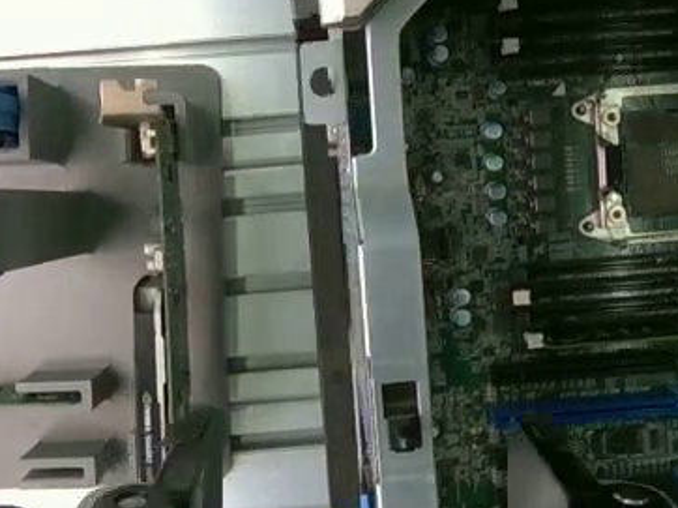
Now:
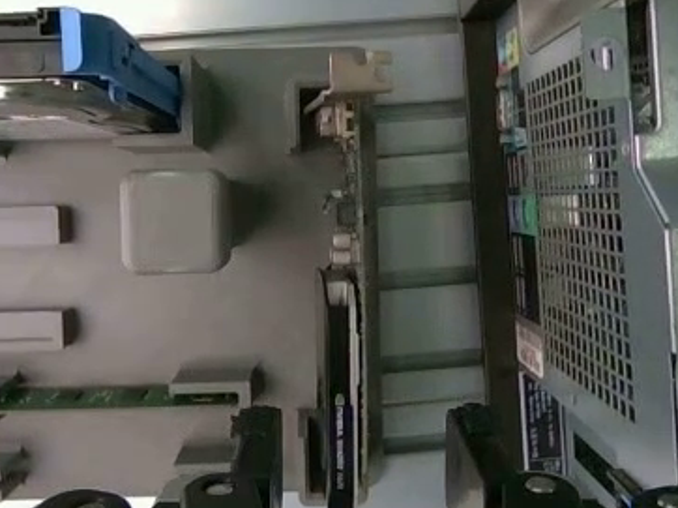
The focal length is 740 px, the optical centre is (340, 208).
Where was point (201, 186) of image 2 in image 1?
out of view
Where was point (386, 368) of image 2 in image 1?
[235, 368]
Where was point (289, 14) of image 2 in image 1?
[140, 33]
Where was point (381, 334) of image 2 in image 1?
[227, 336]
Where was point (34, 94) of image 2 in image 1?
out of view
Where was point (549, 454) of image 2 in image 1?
hidden
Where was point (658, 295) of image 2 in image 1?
[361, 304]
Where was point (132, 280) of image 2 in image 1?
out of view
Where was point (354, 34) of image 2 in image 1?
[202, 53]
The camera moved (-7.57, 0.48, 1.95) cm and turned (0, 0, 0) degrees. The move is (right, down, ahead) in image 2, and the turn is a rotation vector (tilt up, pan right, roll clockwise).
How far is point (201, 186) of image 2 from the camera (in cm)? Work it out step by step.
Match in image 1: out of view, so can't triangulate
Depth ≈ 20.2 cm
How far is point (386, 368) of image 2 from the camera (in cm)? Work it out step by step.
Match in image 1: (235, 368)
Lens distortion: small
Corrected for the turn = (235, 368) rotated by (0, 0, 0) degrees = (235, 368)
Parallax in x = 235 − 386 = -151 px
Pixels from centre = 235 − 340 = -105 px
Depth = (focal length × move right − pixels from centre × move ahead) / parallax = (740 × (-7.57) − (-105) × 1.95) / (-151) = (-5601.8 − (-204.75)) / (-151) = -5397.05 / (-151) = 35.7 cm
